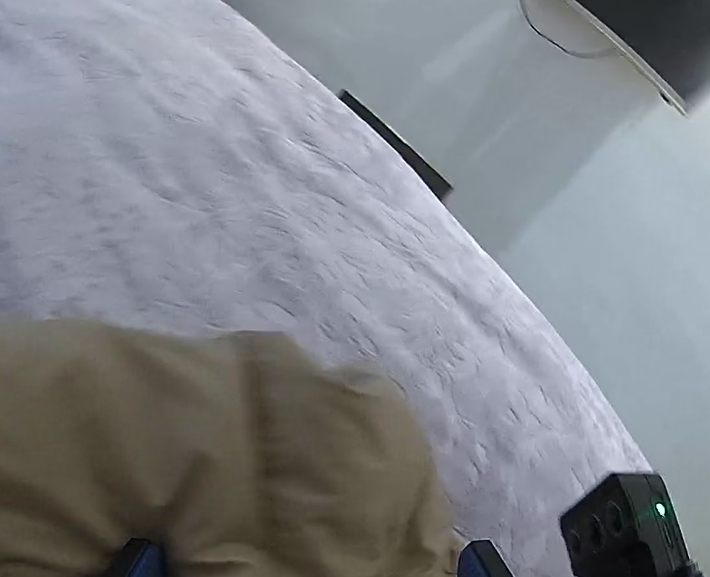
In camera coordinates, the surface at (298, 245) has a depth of 40 cm.
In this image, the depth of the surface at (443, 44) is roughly 123 cm.
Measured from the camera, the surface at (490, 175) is 126 cm away.
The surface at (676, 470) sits 111 cm from the camera.
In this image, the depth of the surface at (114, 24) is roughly 52 cm.
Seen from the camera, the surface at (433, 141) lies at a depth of 133 cm.
